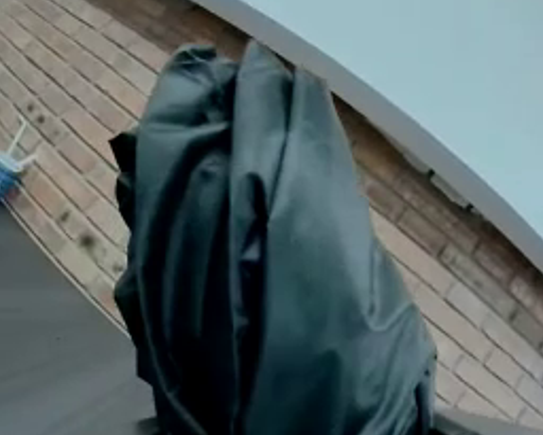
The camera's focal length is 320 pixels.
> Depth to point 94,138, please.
73.3 centimetres
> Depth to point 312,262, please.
7.8 centimetres
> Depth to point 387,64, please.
59.3 centimetres
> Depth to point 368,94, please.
60.6 centimetres
